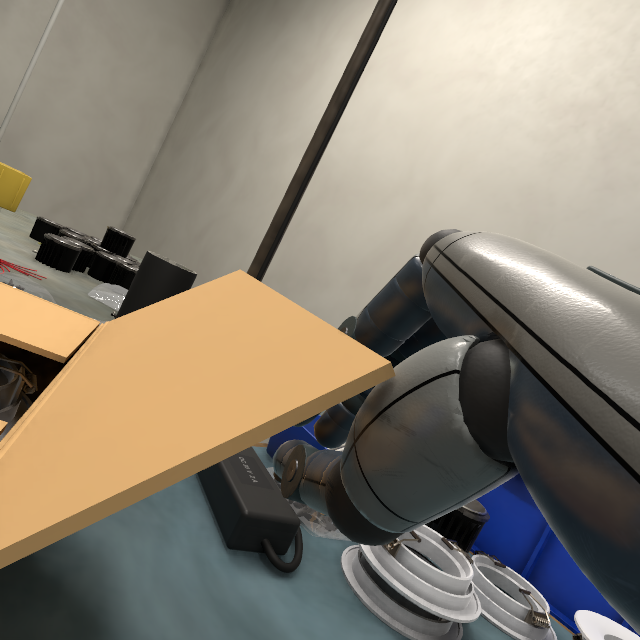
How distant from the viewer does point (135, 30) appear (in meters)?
2.915

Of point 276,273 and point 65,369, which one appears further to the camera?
point 276,273

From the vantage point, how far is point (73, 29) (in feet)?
8.897

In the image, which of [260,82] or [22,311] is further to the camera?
[260,82]

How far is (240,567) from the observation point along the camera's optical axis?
30.1cm

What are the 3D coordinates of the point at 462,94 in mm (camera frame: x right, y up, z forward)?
(521, 824, 1686)

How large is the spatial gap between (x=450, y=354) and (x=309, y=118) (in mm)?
2370

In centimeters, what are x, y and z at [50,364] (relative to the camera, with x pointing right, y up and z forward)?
(-17.1, -2.8, 29.3)

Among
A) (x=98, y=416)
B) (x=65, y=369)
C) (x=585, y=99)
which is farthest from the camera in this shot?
(x=585, y=99)

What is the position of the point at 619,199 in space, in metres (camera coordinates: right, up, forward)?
(0.809, 0.325, 1.246)

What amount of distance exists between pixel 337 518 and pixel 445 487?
0.033m

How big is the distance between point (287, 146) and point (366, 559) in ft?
7.278

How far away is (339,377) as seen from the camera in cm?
9.2

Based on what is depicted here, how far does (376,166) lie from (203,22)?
217.7 centimetres

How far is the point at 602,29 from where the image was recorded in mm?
1413

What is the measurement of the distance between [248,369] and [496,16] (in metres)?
2.043

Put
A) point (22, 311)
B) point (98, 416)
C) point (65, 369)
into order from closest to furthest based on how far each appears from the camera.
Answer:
point (98, 416)
point (65, 369)
point (22, 311)

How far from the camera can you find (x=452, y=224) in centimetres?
155.7

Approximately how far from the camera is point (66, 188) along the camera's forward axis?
2.971m

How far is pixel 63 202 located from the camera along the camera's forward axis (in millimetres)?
2988

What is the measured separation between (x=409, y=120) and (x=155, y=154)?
212.0 cm

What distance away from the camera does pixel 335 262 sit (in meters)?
1.855
